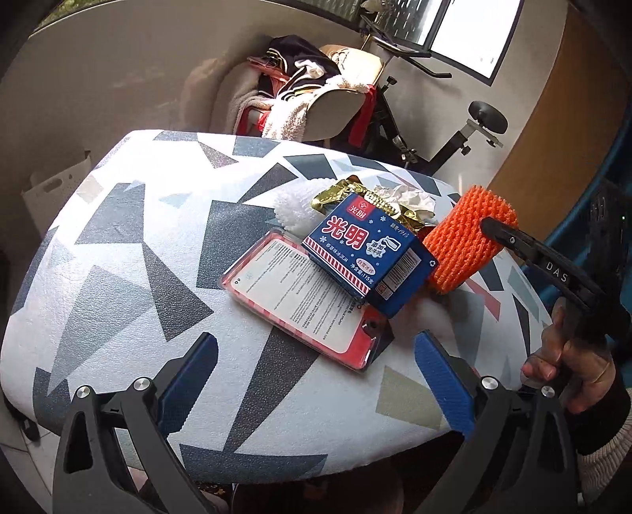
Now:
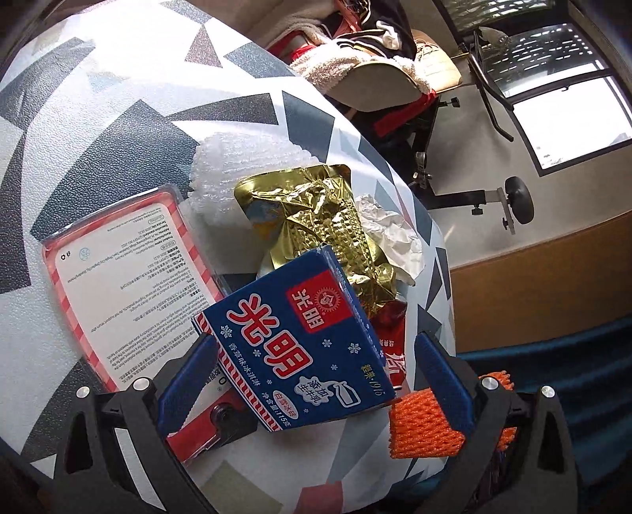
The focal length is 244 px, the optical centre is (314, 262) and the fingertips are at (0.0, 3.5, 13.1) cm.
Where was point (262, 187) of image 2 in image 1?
[323, 198]
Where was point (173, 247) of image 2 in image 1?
[296, 254]
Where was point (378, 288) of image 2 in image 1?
[410, 222]
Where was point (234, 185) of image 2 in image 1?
[309, 204]
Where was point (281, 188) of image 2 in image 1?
[331, 196]
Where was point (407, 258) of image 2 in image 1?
[421, 205]
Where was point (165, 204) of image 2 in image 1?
[277, 238]
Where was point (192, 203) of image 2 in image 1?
[290, 232]
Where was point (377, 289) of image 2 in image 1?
[410, 222]
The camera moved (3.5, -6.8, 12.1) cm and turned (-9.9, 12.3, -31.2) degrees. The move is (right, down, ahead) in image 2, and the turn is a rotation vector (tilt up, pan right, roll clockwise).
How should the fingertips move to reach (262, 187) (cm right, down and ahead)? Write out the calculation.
Same point in image 1: (323, 198)
Lens distortion: too large to triangulate
Depth by eye ≈ 14.6 cm
Right of the camera ≈ -3.3 cm
Down from the camera ≈ -4.8 cm
From the fingertips = (right, down, depth) - fingertips = (-3.3, -4.8, 14.6) - (0.0, 3.5, 13.1) = (-3.3, -8.3, 1.5) cm
Between the fingers? no
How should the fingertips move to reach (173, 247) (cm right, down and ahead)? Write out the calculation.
Same point in image 1: (296, 254)
Lens distortion: too large to triangulate
Depth by eye ≈ 13.6 cm
Right of the camera ≈ -8.9 cm
Down from the camera ≈ -1.0 cm
From the fingertips = (right, down, depth) - fingertips = (-8.9, -1.0, 13.6) - (0.0, 3.5, 13.1) = (-8.9, -4.5, 0.5) cm
Between the fingers? no
